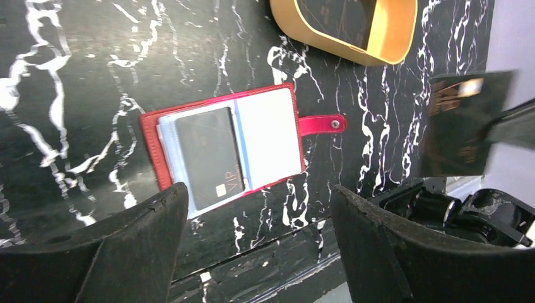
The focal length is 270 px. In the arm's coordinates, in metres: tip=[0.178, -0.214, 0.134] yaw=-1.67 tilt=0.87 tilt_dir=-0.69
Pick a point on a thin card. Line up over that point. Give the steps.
Thin card: at (205, 129)
Where the gripper would land: (191, 155)
Error right in the picture ≈ 0.013 m
Error up in the picture ≈ 0.021 m
Picture right, in the arm's axes = (cos(yaw), sin(yaw)) = (cos(-1.67), sin(-1.67)) = (-0.099, -0.995)
Picture up, in the arm's axes = (-sin(yaw), cos(yaw)) = (0.995, -0.099)
Move = error right * picture right + error up * picture up = 0.013 * (-0.099, -0.995) + 0.021 * (0.995, -0.099) = (0.020, -0.015) m
New position = tip + move = (0.178, -0.214) + (0.020, -0.015) = (0.198, -0.229) m
Distance to move = sqrt(0.020^2 + (-0.015)^2) = 0.025 m
Lined up already (within 0.02 m)? 0.025 >= 0.02, so no
